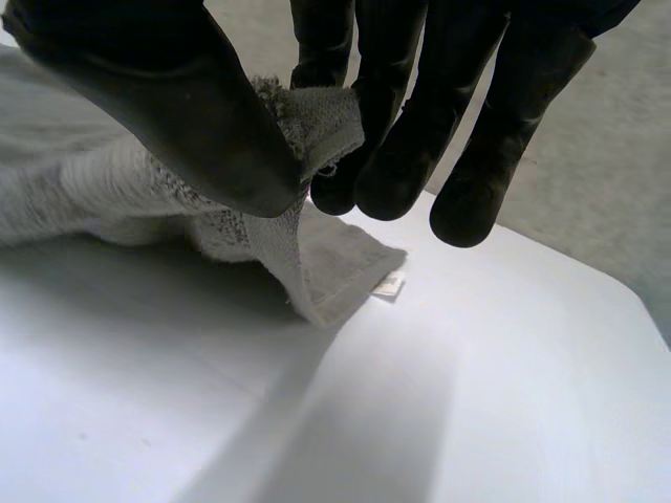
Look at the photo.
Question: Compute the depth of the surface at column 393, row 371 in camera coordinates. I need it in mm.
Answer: 296 millimeters.

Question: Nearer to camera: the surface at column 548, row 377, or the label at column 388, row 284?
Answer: The surface at column 548, row 377.

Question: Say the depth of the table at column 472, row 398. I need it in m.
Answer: 0.294 meters.

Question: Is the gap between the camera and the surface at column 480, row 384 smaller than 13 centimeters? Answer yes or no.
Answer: No.

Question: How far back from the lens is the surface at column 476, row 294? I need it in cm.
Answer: 43.6 centimeters.

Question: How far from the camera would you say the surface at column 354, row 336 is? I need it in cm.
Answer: 31.4 centimeters.

